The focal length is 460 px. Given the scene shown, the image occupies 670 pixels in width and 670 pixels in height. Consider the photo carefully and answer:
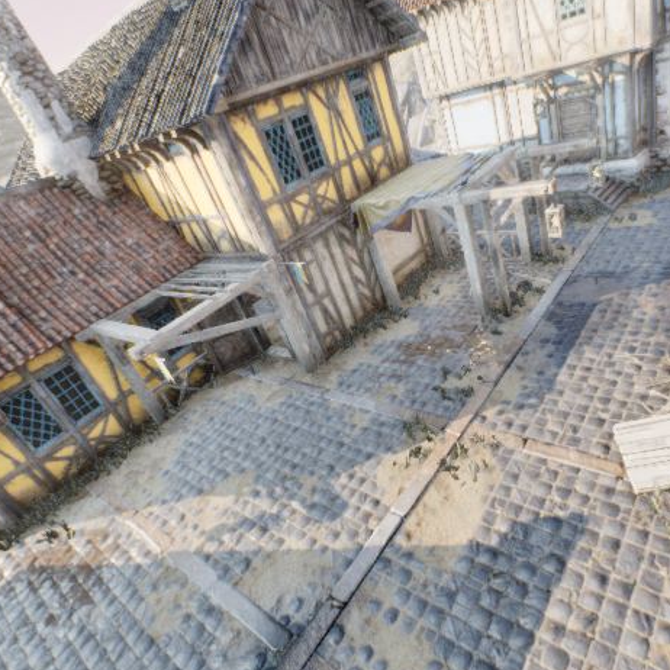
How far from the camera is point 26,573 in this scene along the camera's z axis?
892 centimetres

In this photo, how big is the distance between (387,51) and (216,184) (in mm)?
5748

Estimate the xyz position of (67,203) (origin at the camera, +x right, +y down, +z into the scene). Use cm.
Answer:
(-629, -313, 1167)

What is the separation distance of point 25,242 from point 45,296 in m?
1.44

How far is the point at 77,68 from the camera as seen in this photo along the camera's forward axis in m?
15.4

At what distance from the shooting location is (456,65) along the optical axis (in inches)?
667

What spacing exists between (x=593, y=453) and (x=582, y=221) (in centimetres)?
904

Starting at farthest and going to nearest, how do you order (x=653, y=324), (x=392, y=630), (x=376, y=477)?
(x=653, y=324) → (x=376, y=477) → (x=392, y=630)

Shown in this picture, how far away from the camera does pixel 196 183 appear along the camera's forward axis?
33.8 feet

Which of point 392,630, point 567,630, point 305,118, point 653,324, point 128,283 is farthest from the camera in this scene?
point 128,283

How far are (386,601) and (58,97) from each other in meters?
12.5

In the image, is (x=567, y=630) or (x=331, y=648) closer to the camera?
(x=567, y=630)

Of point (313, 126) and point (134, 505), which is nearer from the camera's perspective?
point (134, 505)

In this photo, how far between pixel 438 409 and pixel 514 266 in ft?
19.2

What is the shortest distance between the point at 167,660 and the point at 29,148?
54.9 feet

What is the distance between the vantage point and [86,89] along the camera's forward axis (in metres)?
13.9

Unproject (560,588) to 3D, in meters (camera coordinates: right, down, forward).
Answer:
(2.65, 2.96, 5.23)

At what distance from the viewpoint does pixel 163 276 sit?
1138cm

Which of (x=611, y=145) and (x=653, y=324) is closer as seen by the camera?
(x=653, y=324)

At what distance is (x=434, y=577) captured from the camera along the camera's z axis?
5926 mm

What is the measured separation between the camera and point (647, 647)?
14.6 ft

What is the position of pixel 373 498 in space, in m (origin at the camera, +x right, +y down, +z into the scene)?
(0.65, 2.60, 7.40)

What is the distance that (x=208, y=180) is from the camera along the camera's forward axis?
9900mm
